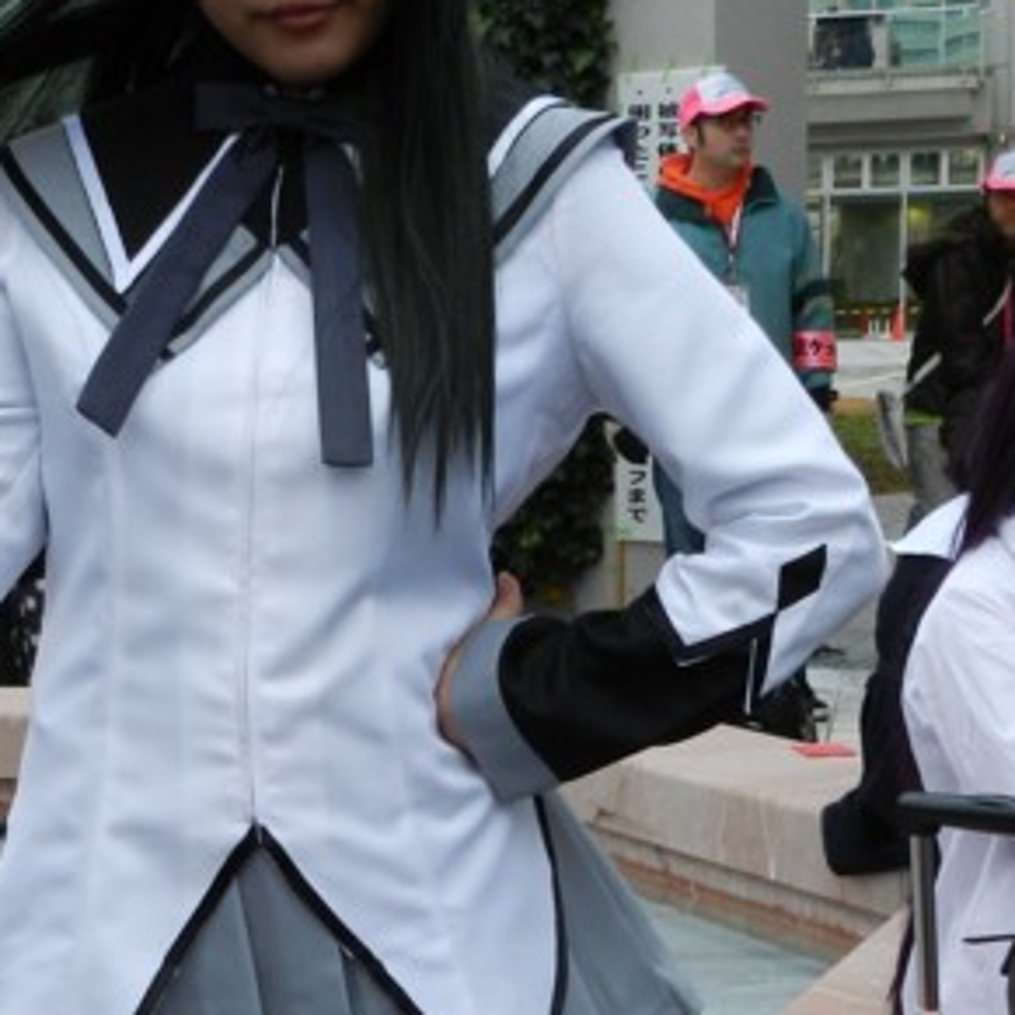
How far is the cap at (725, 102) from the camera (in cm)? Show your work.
Edge pixels: (675, 119), (762, 99)
Physical size ≈ 22.2 cm
Apparent size = √((762 − 675)² + (119 − 99)²) = 89 px
Focal length ≈ 2580 px
Distance = focal length × physical size ÷ apparent size = 2580 × 22.2 ÷ 89 = 643.6 cm
